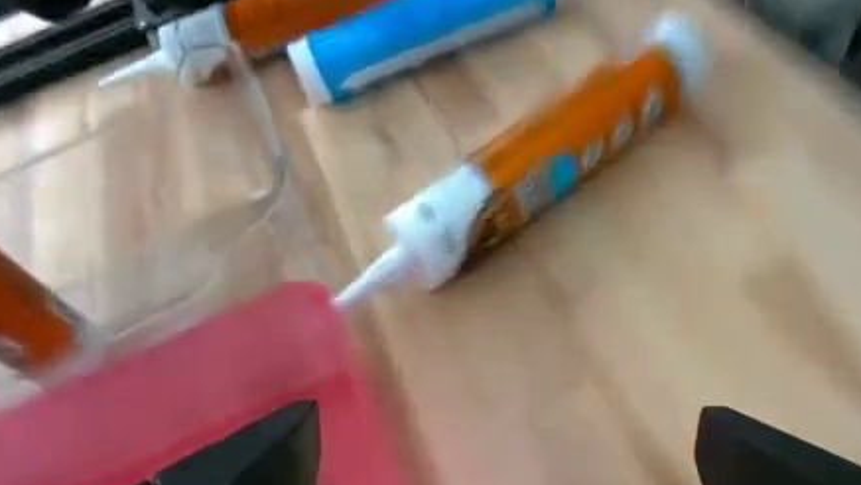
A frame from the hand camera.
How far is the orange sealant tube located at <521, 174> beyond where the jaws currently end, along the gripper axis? 278 millimetres
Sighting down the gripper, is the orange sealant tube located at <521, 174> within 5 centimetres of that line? yes
